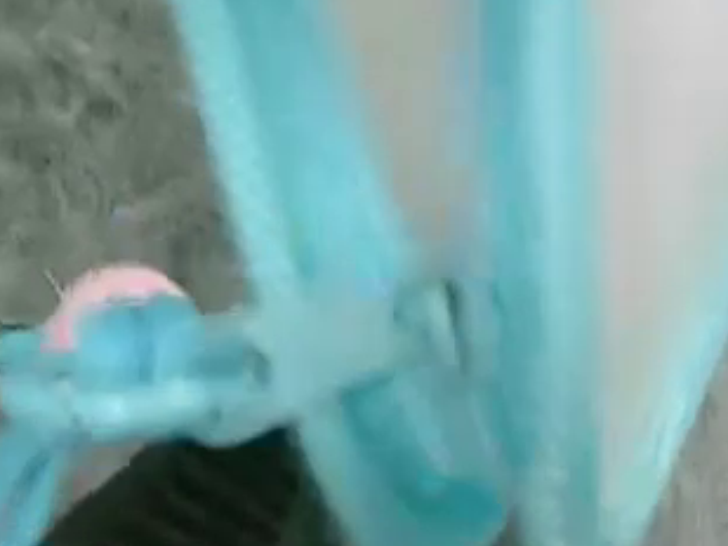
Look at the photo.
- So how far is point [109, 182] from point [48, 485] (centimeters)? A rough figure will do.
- The distance is about 6 centimeters.
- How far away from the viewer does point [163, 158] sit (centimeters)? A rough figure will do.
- Roughly 21 centimeters.
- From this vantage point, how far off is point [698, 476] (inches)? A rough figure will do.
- Point [698, 476] sits about 11 inches away.
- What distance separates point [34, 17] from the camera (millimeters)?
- Estimated at 202 millimeters.
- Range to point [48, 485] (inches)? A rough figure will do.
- The camera is 8 inches from point [48, 485].
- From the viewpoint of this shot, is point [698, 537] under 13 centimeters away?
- no
